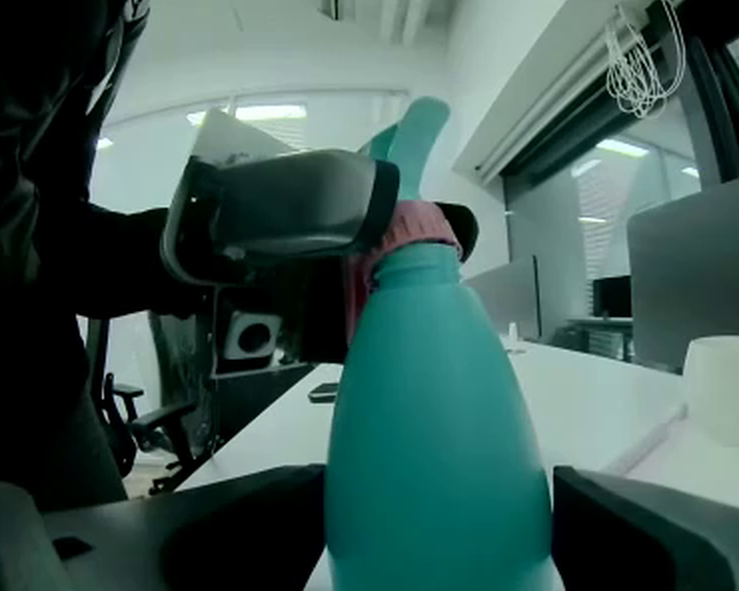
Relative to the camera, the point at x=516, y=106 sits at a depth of 110.3 centimeters.
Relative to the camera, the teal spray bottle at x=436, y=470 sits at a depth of 5.8 centimeters.
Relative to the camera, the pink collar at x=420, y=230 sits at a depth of 8.0 centimeters.
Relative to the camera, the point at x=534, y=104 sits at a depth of 104.2 centimeters.
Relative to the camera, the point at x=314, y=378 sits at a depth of 58.9 centimeters.
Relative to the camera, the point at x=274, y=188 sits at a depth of 8.9 centimeters.
